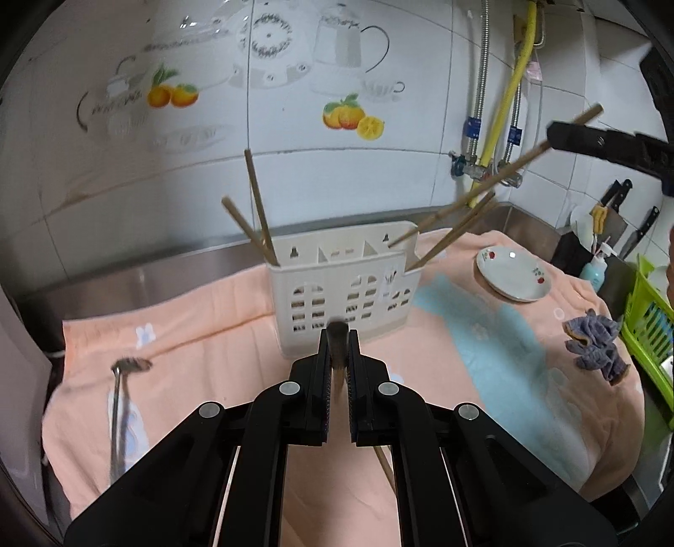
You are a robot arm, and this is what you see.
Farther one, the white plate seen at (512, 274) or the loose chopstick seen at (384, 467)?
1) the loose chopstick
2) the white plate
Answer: 2) the white plate
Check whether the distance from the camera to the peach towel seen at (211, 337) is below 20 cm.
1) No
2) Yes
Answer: 1) No
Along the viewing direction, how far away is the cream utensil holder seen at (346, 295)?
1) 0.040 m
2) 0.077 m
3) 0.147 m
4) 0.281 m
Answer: 4) 0.281 m
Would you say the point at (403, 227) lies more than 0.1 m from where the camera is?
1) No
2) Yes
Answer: 2) Yes
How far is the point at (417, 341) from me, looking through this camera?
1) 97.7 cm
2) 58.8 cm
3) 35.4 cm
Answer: 3) 35.4 cm
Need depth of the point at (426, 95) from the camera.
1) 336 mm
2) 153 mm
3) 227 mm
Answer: 1) 336 mm
